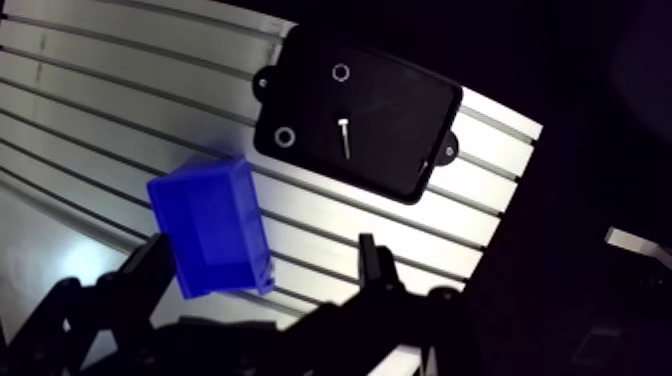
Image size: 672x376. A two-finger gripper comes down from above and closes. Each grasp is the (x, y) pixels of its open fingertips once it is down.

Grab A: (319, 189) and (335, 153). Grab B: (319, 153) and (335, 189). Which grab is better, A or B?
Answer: A

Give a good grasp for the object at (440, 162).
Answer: [[329, 183], [337, 162]]

